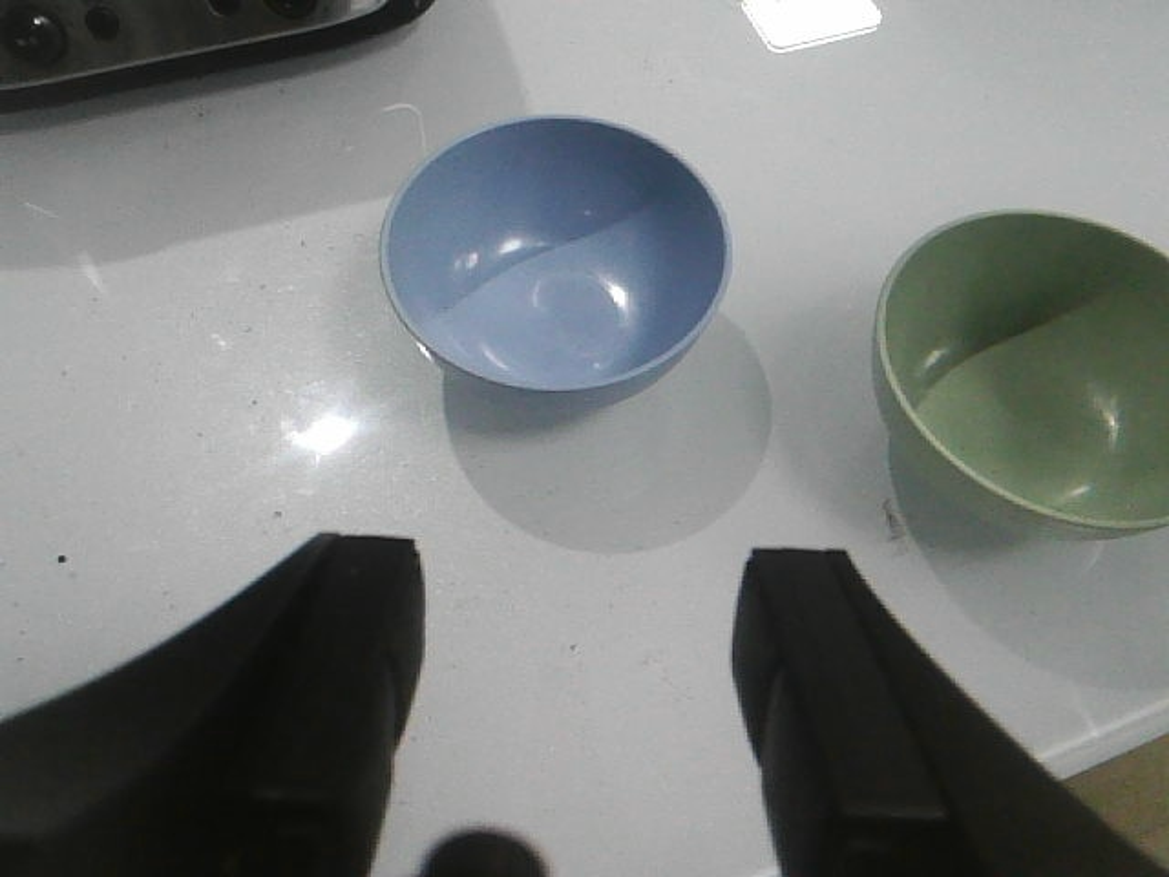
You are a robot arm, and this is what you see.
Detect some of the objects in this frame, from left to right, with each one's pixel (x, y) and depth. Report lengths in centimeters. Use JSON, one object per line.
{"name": "blue bowl", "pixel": [532, 253], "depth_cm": 40.5}
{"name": "green bowl", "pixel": [1021, 359], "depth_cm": 36.9}

